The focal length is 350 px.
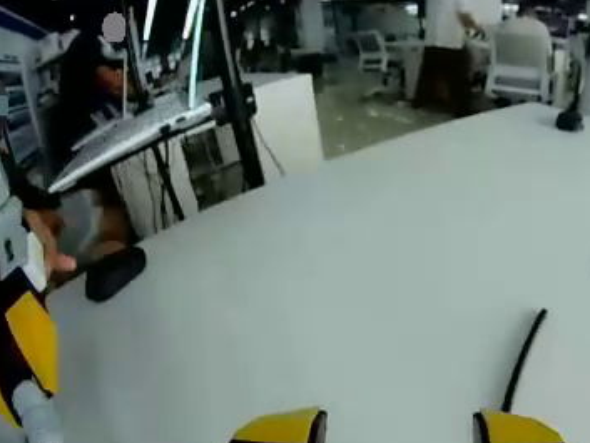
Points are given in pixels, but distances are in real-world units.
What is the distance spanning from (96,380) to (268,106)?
1737 millimetres

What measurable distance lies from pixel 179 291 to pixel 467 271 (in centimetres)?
30.1

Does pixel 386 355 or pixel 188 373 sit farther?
pixel 188 373

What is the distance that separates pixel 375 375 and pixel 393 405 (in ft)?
0.096

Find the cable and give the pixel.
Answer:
(522, 353)

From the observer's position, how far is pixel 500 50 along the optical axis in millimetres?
2093

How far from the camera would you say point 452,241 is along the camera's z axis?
345 millimetres

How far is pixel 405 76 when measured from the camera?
3656 millimetres

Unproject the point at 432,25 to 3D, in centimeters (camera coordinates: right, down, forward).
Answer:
(119.5, -192.3, 286.9)

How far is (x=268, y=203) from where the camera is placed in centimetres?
51.2

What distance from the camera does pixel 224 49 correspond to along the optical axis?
0.553 metres

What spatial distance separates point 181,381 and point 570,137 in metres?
0.762

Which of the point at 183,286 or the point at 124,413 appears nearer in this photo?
the point at 124,413

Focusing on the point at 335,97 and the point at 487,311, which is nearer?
the point at 487,311

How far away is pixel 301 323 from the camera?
296mm

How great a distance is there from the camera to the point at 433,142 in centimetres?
60.3

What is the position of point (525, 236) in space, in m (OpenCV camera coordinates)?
(0.243, 0.014, 0.320)

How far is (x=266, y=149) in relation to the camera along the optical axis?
198.4 cm
